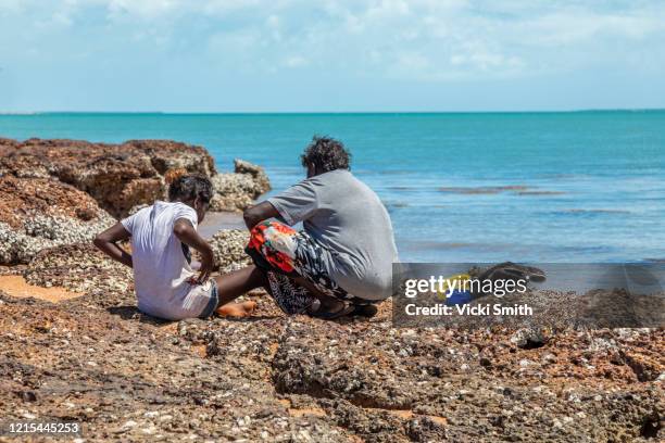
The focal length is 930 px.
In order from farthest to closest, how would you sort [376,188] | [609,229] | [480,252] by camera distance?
[376,188], [609,229], [480,252]

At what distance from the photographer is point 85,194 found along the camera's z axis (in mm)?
10797

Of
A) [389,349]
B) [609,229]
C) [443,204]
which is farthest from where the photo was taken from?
[443,204]

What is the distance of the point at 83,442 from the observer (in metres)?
3.60

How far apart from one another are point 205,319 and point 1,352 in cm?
169

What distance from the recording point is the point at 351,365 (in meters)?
4.74

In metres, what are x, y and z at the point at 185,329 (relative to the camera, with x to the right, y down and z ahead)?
(-0.91, 0.67, 5.75)

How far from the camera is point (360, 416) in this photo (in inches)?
165

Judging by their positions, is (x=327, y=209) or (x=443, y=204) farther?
(x=443, y=204)

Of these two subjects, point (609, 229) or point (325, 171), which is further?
point (609, 229)

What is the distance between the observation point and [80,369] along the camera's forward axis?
4520mm

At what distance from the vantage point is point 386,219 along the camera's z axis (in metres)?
6.25

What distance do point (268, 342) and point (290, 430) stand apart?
1.43m

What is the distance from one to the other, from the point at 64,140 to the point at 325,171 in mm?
10868

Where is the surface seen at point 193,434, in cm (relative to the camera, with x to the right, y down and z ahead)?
(-56, 87, 377)

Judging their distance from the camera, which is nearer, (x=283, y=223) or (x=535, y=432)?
(x=535, y=432)

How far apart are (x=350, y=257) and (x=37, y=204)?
5.34 metres

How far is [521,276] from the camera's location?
7.18 metres

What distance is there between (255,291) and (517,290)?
2081mm

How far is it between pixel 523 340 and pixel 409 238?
10143mm

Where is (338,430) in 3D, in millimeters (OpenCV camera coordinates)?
(26, 919, 4066)

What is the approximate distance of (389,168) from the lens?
39.3m

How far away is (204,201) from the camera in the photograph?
20.3 feet
